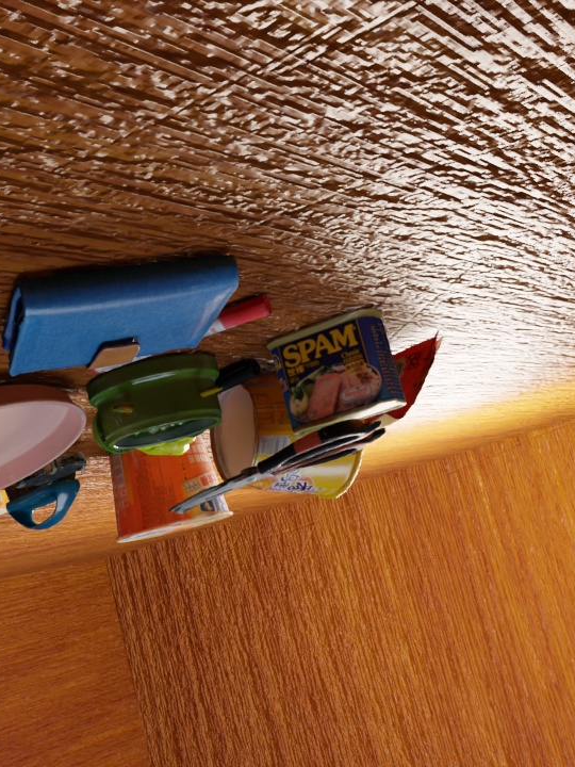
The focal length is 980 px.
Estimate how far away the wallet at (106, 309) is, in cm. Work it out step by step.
Endpoints: (4, 327), (233, 294)
Physical size ≈ 14.2 cm
Size in the image = √((233 − 4)² + (327 − 294)²) = 231 px
Depth = focal length × physical size ÷ size in the image = 980 × 14.2 ÷ 231 = 60.2 cm
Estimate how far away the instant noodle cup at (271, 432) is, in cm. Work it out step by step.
Endpoints: (213, 453), (362, 453)
Physical size ≈ 14.6 cm
Size in the image = 362 − 213 = 149 px
Depth = focal length × physical size ÷ size in the image = 980 × 14.6 ÷ 149 = 96.0 cm
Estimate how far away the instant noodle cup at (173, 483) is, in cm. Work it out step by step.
Endpoints: (114, 504), (221, 477)
Physical size ≈ 13.9 cm
Size in the image = √((221 − 114)² + (504 − 477)²) = 110 px
Depth = focal length × physical size ÷ size in the image = 980 × 13.9 ÷ 110 = 123.8 cm
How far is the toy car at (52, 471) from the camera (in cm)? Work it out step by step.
Endpoints: (18, 490), (82, 454)
Physical size ≈ 8.4 cm
Size in the image = √((82 − 18)² + (490 − 454)²) = 73 px
Depth = focal length × physical size ÷ size in the image = 980 × 8.4 ÷ 73 = 112.8 cm
